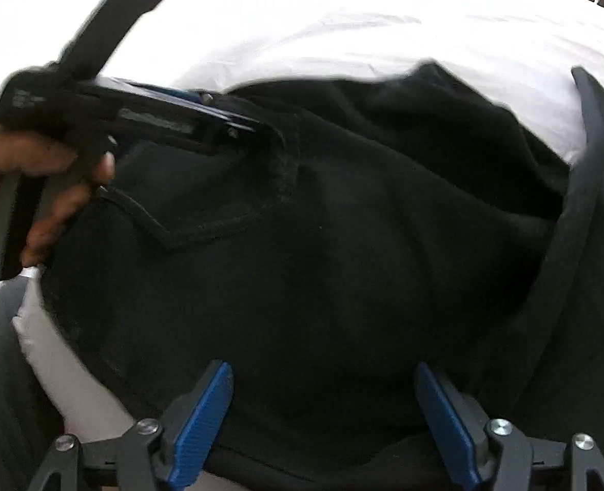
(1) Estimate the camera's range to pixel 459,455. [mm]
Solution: Its depth is about 61 millimetres.
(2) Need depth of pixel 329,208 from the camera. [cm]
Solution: I'd say 13.2 centimetres.
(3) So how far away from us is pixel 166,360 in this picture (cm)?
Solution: About 13.3 centimetres from the camera.
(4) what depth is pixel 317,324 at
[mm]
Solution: About 121 millimetres from the camera.
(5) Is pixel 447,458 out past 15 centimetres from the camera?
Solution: no
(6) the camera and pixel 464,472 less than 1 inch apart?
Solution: no
